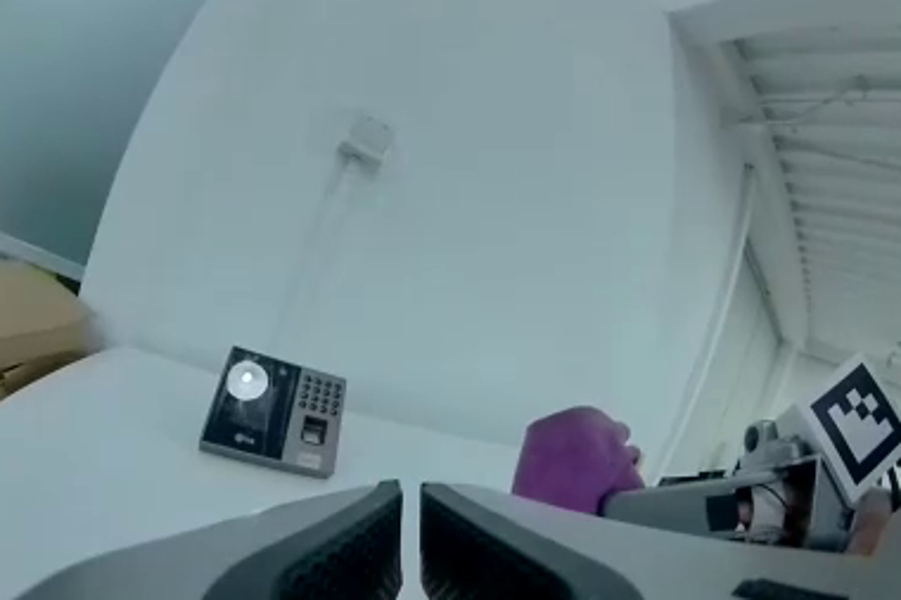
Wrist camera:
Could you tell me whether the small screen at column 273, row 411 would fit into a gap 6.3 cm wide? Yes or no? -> No.
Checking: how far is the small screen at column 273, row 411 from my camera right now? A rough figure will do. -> 16 in.
